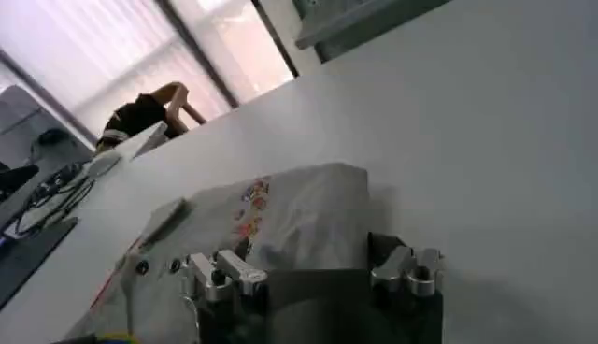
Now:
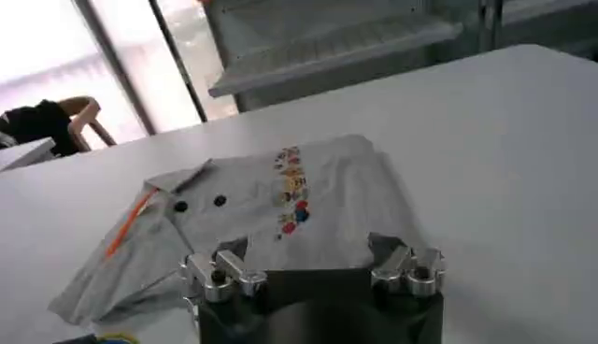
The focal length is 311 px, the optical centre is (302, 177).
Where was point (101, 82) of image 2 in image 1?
[184, 63]
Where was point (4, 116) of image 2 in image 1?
[115, 115]
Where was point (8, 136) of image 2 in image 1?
[121, 132]
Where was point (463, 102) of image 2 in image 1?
out of view
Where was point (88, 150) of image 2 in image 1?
[185, 130]
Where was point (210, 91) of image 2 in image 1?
[296, 43]
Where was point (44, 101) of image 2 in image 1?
[140, 95]
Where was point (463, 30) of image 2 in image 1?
out of view
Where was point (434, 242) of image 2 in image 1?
out of view
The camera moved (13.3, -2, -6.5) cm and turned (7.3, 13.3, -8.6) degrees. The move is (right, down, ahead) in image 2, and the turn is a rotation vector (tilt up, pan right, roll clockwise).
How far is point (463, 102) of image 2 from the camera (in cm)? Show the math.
In image 1: out of view, so can't triangulate
Depth by eye ≈ 42.4 cm
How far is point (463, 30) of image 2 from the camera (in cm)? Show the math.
In image 1: out of view, so can't triangulate
Depth by eye ≈ 103.2 cm
